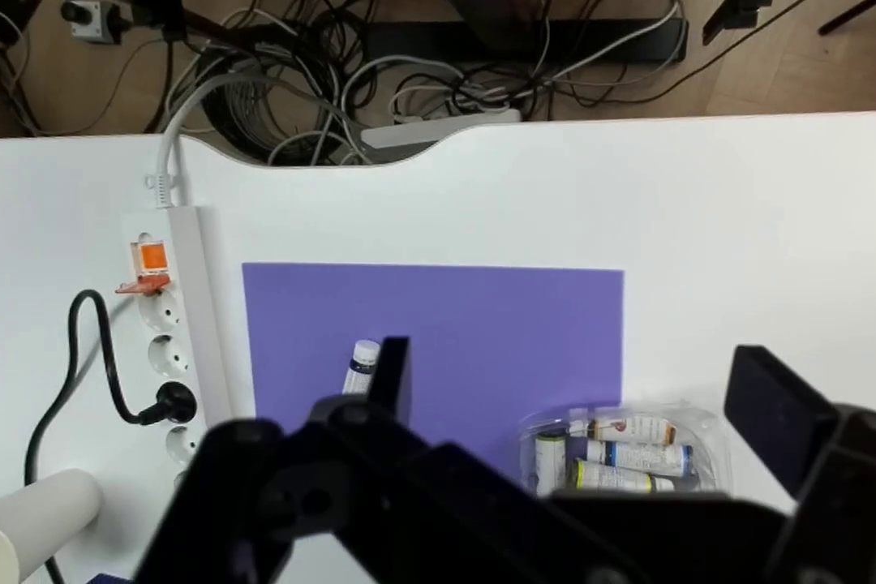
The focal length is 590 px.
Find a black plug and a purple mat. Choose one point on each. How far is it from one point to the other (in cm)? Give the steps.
Black plug: at (177, 401), depth ≈ 52.4 cm
Purple mat: at (459, 324), depth ≈ 49.8 cm
Gap across the image ≈ 25.8 cm
Depth gap = 52.4 - 49.8 = 2.6 cm
Total distance = √(gap across the image² + depth gap²) = √(25.8² + 2.6²) = 25.9 cm
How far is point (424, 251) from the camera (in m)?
0.493
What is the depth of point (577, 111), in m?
1.162
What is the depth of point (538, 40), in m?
1.123
